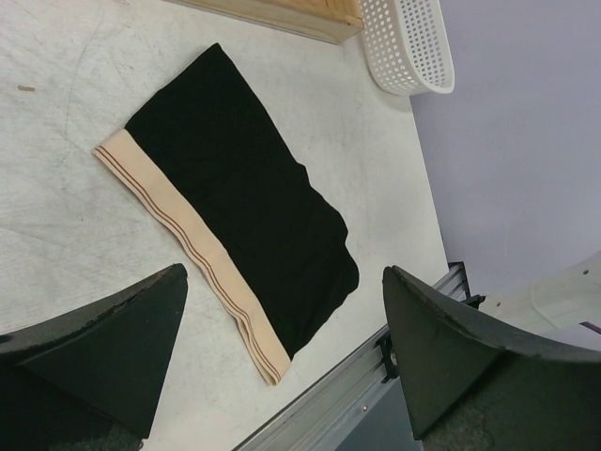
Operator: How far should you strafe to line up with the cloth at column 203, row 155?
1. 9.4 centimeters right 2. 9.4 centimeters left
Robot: 2
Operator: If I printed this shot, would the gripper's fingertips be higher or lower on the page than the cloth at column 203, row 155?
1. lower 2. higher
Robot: 1
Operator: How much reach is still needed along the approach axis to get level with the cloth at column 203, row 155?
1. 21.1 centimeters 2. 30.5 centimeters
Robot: 1
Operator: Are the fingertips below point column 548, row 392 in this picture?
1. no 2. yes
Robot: 1
